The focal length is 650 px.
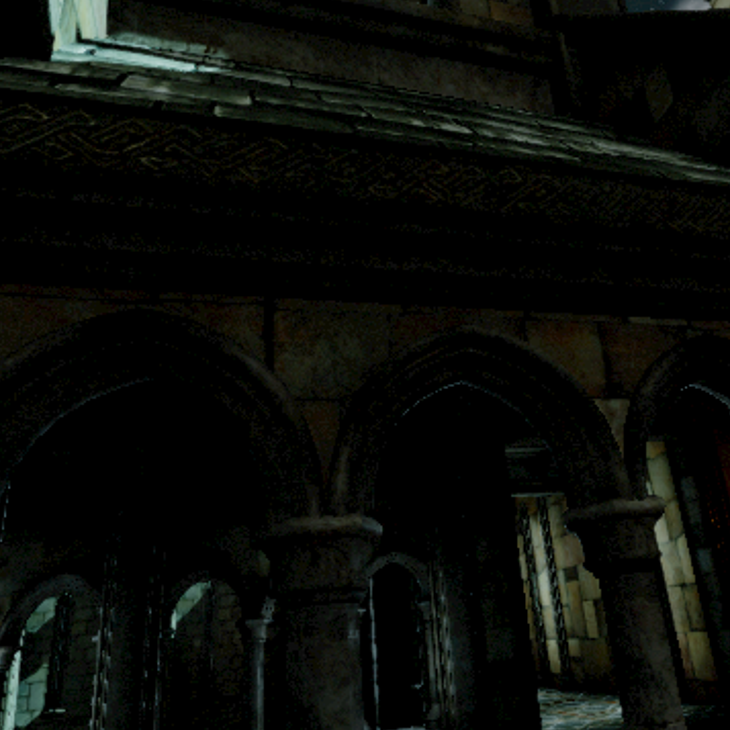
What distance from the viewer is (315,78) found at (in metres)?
3.46

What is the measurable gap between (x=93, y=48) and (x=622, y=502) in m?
2.86

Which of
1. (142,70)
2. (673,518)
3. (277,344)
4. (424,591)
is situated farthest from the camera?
(673,518)

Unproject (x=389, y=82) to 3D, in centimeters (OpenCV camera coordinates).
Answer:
(18, -175, 408)

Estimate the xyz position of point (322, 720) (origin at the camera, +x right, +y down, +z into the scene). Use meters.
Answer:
(-0.09, 0.89, 1.68)

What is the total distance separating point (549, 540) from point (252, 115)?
1250 cm

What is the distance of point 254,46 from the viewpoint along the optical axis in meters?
3.99

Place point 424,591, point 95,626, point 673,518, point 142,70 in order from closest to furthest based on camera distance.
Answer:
point 142,70
point 424,591
point 673,518
point 95,626

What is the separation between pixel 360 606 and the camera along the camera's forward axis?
283 inches

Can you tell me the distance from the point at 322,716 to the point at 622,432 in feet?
4.04

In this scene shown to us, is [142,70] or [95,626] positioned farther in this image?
[95,626]

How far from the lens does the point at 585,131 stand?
3.28 metres

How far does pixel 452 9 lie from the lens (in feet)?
14.6

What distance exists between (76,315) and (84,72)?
0.87 metres

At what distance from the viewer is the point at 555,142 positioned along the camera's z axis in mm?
2591

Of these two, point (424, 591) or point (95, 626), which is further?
point (95, 626)

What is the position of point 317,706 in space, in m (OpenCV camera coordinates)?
(-0.11, 0.86, 1.69)

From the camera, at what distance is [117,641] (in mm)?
6442

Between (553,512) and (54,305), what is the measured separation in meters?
12.3

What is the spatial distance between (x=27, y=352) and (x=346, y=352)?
2.68 feet

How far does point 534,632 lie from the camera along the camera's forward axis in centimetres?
1361

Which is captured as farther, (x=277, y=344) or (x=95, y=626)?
(x=95, y=626)

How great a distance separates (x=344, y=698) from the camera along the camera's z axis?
1.70 m
